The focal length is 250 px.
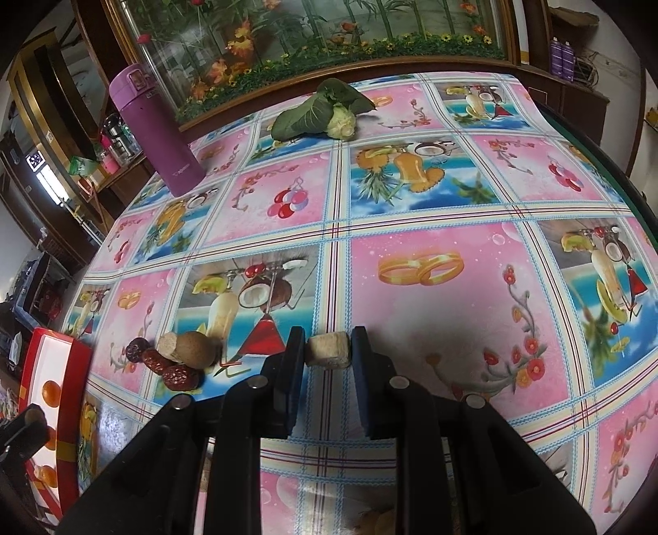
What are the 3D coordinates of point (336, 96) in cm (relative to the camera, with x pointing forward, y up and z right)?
(25.2, 21.0, 1.2)

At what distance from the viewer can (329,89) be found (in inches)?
9.95

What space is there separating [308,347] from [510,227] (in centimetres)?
15.8

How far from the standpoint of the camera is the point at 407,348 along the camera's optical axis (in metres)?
0.121

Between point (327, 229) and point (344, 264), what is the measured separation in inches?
1.47

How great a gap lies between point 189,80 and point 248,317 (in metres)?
1.412

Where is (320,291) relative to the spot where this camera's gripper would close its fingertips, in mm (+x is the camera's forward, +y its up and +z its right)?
(28, 24, -5)

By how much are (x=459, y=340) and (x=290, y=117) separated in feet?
1.067

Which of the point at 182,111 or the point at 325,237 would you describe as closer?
the point at 325,237

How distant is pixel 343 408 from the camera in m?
0.112

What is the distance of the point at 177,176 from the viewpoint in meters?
0.307

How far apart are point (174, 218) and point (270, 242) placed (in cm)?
19.0

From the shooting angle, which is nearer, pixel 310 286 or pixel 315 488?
pixel 315 488

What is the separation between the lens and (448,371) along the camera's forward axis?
0.354 ft

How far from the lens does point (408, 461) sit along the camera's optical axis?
0.046 metres

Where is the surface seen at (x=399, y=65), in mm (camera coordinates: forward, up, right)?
(758, 855, 304)

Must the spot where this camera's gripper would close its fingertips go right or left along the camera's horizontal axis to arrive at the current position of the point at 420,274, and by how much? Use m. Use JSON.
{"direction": "right", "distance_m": 0.055}

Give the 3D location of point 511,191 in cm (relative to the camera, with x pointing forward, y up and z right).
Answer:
(16.3, 6.7, 15.6)

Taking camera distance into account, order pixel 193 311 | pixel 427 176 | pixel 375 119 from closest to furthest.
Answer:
pixel 193 311
pixel 427 176
pixel 375 119

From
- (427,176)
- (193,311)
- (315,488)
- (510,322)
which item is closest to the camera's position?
(315,488)

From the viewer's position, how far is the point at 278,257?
18.4 cm

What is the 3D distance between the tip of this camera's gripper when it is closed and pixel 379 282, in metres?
0.047

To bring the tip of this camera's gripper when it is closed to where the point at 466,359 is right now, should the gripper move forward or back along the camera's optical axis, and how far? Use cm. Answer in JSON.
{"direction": "back", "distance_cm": 2.1}

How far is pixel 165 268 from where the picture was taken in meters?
0.224

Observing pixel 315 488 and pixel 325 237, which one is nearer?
pixel 315 488

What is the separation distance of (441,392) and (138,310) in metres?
0.262

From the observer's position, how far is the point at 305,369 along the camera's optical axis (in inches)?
5.10
